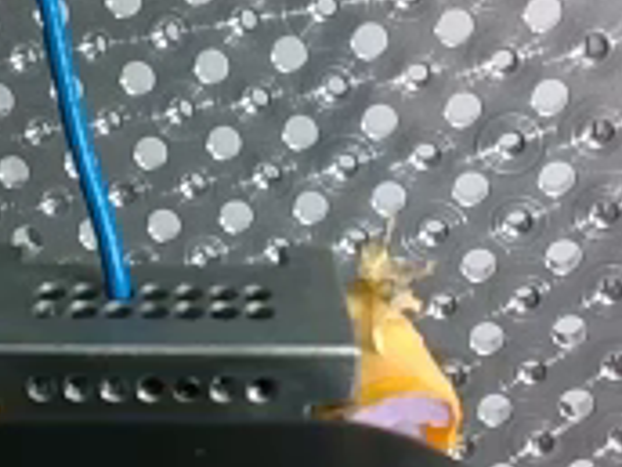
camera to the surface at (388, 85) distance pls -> 30.5 cm.
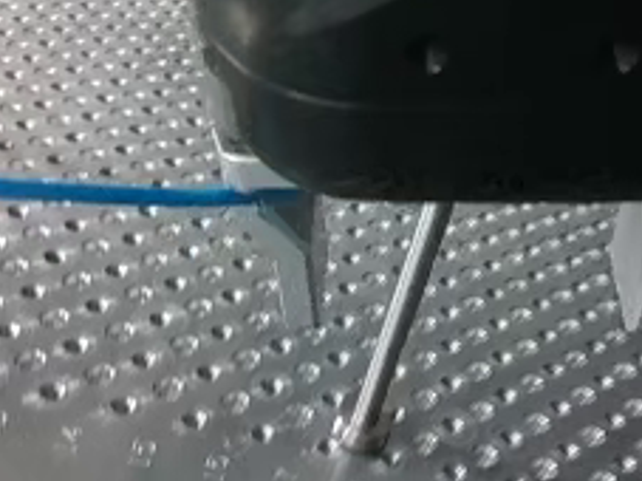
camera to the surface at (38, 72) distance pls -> 41.3 cm.
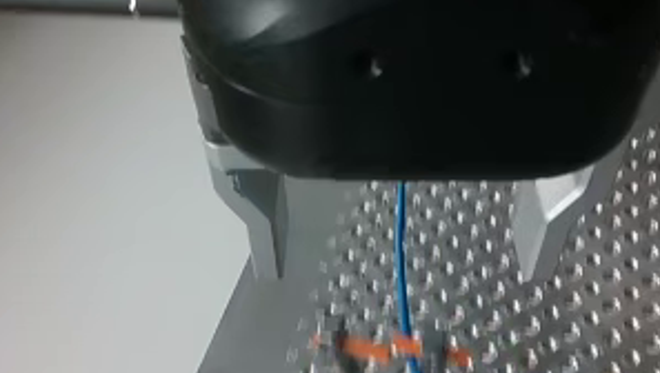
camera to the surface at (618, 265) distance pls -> 36.7 cm.
